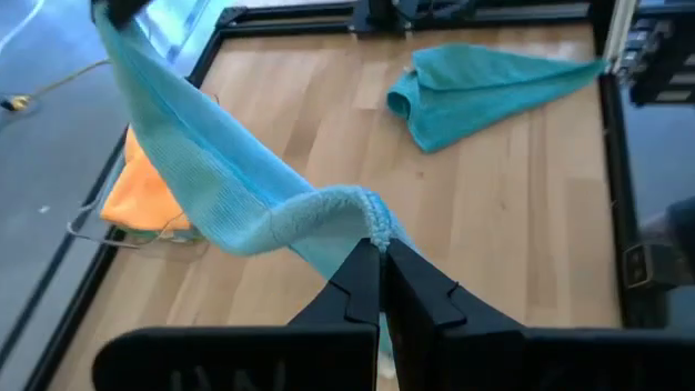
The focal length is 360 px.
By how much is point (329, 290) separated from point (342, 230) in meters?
0.071

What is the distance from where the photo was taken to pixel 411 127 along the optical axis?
1.818 feet

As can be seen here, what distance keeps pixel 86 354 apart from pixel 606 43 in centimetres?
89.3

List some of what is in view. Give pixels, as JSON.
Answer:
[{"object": "towel", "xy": [371, 222]}]

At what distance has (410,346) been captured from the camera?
3.04 inches

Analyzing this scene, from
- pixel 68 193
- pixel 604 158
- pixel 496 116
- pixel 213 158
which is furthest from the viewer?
pixel 68 193

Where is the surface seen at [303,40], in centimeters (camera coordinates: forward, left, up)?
(73.6, 9.0, 31.7)

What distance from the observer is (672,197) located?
1.530 feet

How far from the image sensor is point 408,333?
78mm

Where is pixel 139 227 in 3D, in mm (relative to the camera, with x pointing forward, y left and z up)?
(537, 313, -48)

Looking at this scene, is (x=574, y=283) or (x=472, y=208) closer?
(x=574, y=283)

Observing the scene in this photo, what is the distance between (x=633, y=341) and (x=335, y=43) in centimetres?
74.5

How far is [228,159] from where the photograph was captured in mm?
182

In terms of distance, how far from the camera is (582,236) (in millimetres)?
441

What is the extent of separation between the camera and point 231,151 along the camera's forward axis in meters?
0.183

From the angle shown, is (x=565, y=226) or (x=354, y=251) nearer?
(x=354, y=251)

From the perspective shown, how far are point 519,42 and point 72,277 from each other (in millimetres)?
830

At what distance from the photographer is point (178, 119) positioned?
0.187m
